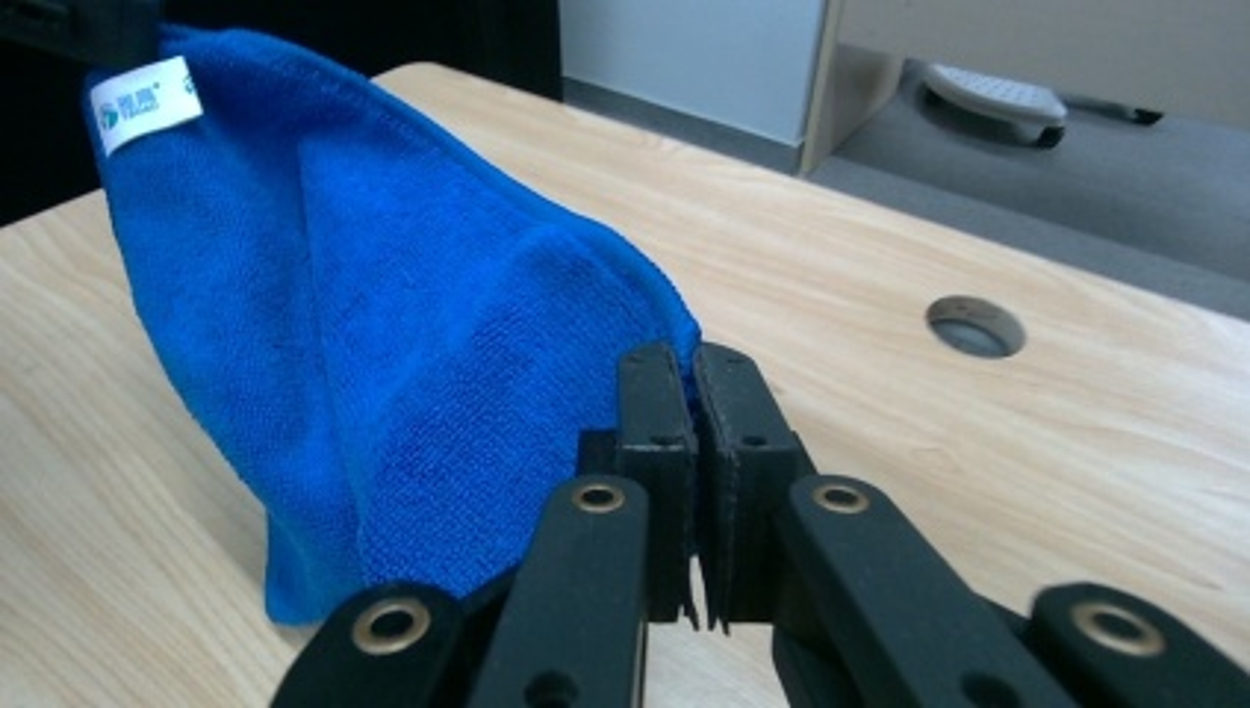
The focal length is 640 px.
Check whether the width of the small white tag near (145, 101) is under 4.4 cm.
yes

